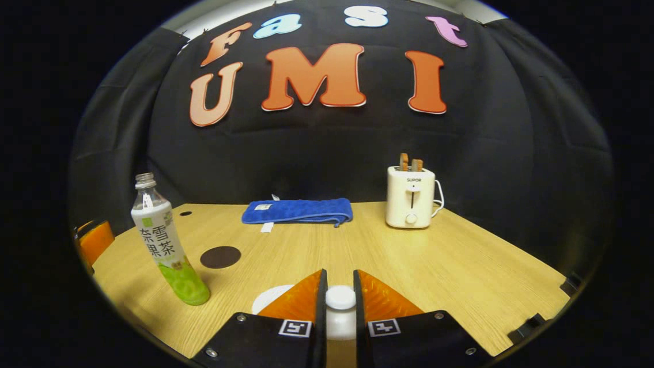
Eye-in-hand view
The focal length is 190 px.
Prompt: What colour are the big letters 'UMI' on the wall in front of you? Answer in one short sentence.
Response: The big letters are orange.

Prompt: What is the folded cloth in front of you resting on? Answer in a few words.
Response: On the wooden table

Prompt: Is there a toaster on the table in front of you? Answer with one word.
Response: Yes

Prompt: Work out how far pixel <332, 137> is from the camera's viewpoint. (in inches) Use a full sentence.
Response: Judging by eye, pixel <332, 137> is 26.1 in from the camera.

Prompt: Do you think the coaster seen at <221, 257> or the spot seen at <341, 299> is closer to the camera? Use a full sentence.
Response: Between the coaster seen at <221, 257> and the spot seen at <341, 299>, the one that comes first in depth is the spot seen at <341, 299>.

